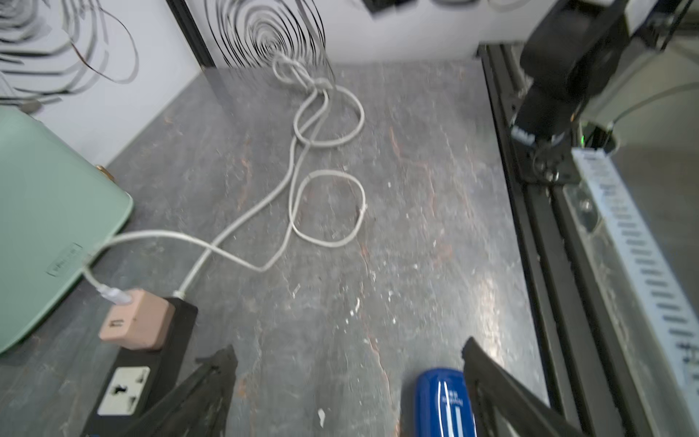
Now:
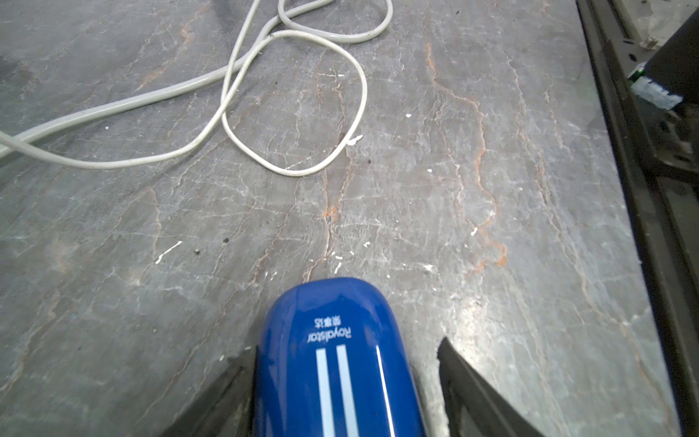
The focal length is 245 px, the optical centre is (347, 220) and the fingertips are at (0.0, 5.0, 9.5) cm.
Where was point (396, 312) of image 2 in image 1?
[405, 291]
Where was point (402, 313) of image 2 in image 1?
[408, 290]
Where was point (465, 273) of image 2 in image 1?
[433, 264]
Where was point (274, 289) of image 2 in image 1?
[349, 294]
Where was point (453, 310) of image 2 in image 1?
[430, 283]
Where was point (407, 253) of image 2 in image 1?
[405, 262]
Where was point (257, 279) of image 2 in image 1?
[340, 292]
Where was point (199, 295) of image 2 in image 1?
[318, 305]
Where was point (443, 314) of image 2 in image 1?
[426, 285]
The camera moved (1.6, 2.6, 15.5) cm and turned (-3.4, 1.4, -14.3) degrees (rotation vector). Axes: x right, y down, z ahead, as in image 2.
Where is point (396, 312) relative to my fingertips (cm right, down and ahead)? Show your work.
Match in image 1: (405, 291)
Lens distortion: small, but non-square pixels can throw off triangulation
Depth by eye ~ 12.1 cm
Right of the camera ~ 2.4 cm
Down from the camera ~ 4.2 cm
Offset = (right, down, depth) - fingertips = (2.4, 4.2, 12.1) - (0.0, 5.0, 9.5) = (2.4, -0.8, 2.6) cm
Is that point where the fingertips would close? no
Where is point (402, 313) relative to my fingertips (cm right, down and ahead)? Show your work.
Match in image 1: (408, 290)
Lens distortion: small, but non-square pixels can throw off triangulation
Depth by eye ~ 12.1 cm
Right of the camera ~ 2.7 cm
Down from the camera ~ 4.3 cm
Offset = (right, down, depth) - fingertips = (2.7, 4.3, 12.1) - (0.0, 5.0, 9.5) = (2.7, -0.7, 2.6) cm
Is that point where the fingertips would close? no
